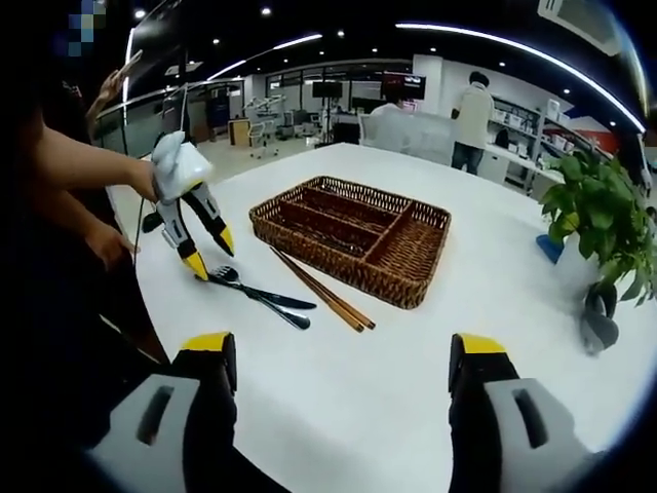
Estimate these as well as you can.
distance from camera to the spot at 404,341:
249 mm
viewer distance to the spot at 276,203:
465 mm
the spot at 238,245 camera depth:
398 mm
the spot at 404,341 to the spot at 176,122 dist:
932 mm
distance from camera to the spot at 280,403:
180 mm
